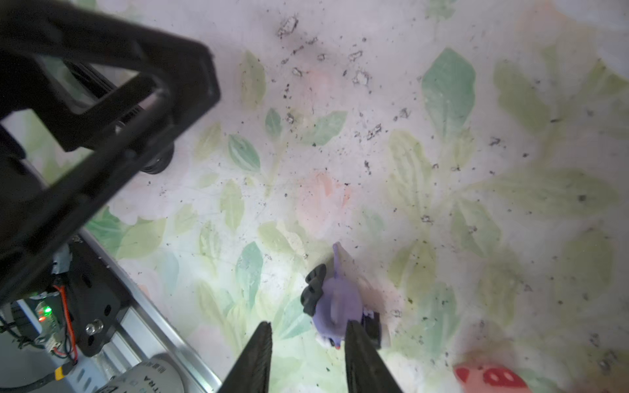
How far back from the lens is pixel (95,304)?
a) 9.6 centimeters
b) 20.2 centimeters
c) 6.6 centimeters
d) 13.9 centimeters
b
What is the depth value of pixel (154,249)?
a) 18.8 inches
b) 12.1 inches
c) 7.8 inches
c
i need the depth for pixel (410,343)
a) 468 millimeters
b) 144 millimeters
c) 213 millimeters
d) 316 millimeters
b
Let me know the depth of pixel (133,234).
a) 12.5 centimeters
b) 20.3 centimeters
b
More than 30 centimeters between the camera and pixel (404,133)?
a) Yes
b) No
b
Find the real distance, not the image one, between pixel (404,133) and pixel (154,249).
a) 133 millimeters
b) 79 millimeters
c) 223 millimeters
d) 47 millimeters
c
